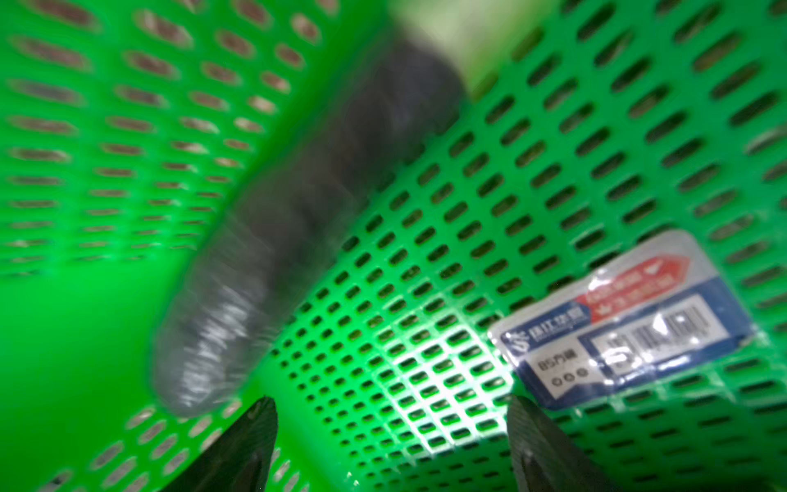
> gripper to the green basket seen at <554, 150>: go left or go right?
right
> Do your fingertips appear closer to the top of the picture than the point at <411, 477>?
yes
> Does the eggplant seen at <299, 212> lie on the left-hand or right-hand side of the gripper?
left
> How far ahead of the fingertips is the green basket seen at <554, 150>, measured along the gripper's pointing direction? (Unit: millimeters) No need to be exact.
10
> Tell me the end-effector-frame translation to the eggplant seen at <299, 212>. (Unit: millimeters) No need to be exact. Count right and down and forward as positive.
[-24, -64, 6]
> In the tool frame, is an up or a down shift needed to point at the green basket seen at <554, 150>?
up
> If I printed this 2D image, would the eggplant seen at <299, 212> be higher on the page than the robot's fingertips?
yes
